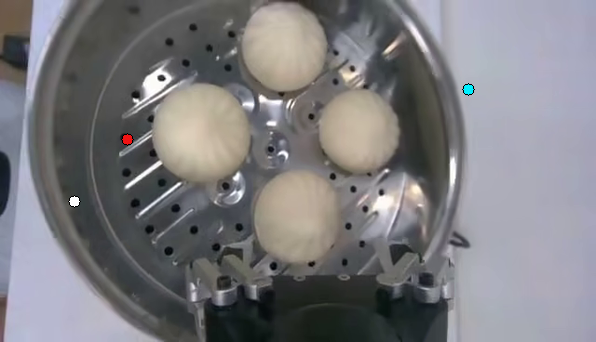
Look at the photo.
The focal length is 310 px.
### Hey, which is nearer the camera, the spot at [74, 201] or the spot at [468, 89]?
spot at [74, 201]

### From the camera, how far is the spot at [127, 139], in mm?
244

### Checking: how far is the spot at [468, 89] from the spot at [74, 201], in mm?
558

